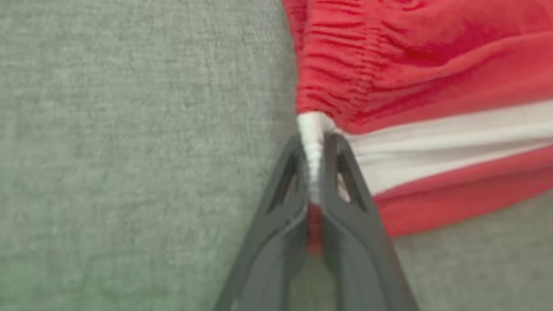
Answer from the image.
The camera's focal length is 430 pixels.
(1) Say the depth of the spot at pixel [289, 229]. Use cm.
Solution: 7.9 centimeters
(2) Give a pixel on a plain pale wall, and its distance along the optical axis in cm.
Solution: not found
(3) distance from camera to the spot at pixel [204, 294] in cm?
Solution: 9.5 centimeters
